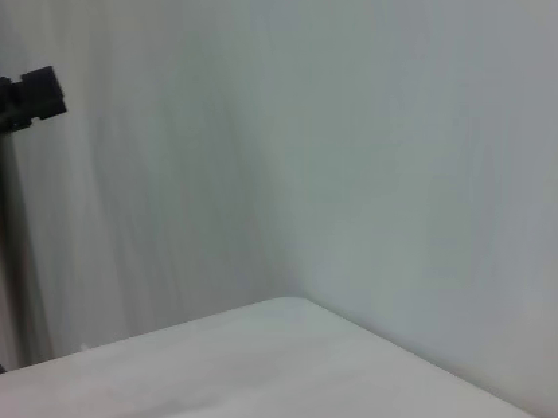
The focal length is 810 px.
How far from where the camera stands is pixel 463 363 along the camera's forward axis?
2.157 feet

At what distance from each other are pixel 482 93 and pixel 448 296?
17.1cm

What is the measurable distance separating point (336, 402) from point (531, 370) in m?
0.148

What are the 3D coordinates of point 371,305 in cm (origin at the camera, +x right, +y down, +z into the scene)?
(8.5, 8.9, 74.8)

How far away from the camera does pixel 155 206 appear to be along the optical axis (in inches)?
44.65

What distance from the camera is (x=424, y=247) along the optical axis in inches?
26.40

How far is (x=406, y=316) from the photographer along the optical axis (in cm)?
70.8

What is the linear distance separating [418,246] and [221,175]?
341 millimetres

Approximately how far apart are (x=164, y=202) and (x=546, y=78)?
666mm

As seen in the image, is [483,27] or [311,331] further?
[311,331]

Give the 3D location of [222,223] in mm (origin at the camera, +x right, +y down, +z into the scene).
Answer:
(-67, 18, 974)

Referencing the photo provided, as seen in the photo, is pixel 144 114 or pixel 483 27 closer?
pixel 483 27

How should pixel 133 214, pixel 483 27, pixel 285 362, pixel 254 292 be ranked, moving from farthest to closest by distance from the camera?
pixel 133 214 → pixel 254 292 → pixel 285 362 → pixel 483 27

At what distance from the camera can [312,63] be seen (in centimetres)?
75.4

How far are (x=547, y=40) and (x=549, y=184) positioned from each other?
0.096 metres

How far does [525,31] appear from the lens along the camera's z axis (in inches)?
21.20

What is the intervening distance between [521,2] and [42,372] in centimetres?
49.9

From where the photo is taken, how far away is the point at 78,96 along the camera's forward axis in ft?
4.301

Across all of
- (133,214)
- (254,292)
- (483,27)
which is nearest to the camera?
(483,27)

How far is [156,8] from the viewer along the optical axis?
101.1 centimetres

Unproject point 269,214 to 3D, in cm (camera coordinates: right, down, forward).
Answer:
(-1.0, 0.6, 87.3)

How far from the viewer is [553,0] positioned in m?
0.516

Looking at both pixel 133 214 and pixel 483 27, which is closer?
pixel 483 27
